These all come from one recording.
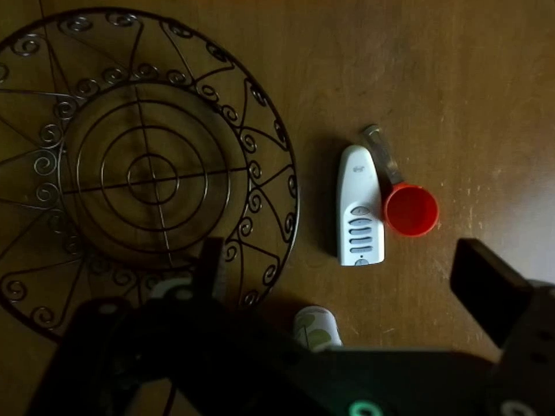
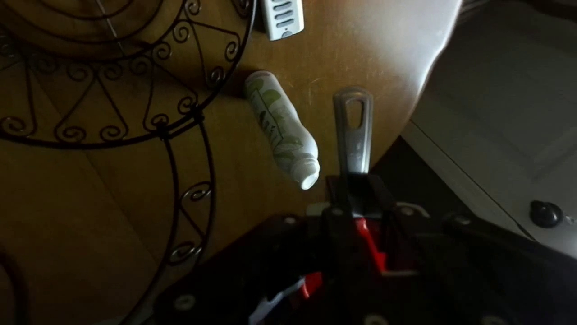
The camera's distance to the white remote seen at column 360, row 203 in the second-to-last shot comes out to 45 cm.
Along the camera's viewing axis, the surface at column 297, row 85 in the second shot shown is 52 cm out.
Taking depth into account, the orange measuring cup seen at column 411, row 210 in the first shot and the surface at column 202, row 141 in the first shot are 23 cm apart.
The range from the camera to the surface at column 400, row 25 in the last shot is 51 cm.
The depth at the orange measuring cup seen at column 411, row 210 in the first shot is 44 cm.
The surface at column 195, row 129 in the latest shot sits 51 cm from the camera.
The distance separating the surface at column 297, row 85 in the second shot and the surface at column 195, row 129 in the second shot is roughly 17 cm.
